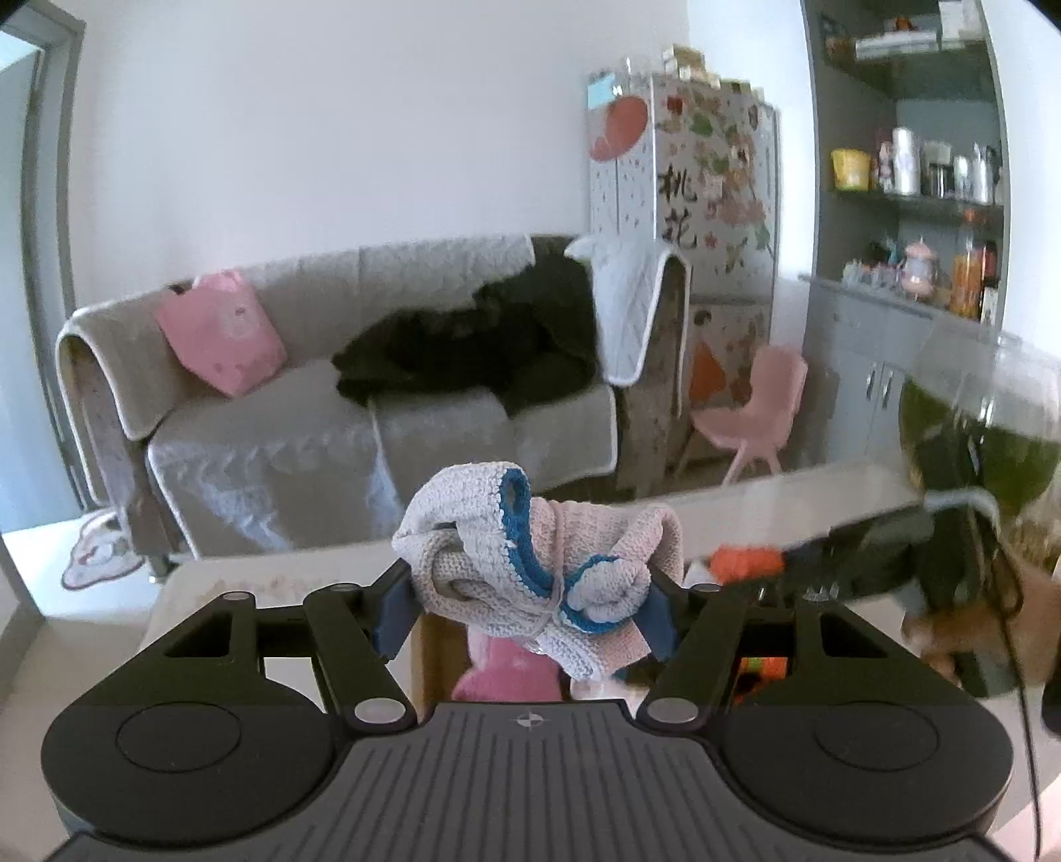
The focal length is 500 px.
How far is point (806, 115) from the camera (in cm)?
110.8
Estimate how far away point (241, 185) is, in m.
1.29
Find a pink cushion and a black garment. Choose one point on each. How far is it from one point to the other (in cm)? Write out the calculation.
Pink cushion: pixel (219, 330), depth ≈ 117.9 cm
Black garment: pixel (524, 342), depth ≈ 119.4 cm
Offset in the image plane ≈ 87.4 cm
Depth offset = 119.4 - 117.9 = 1.5 cm
Total distance = sqrt(offset in the image plane^2 + depth offset^2) = sqrt(87.4^2 + 1.5^2) = 87.4 cm
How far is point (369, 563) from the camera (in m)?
0.49
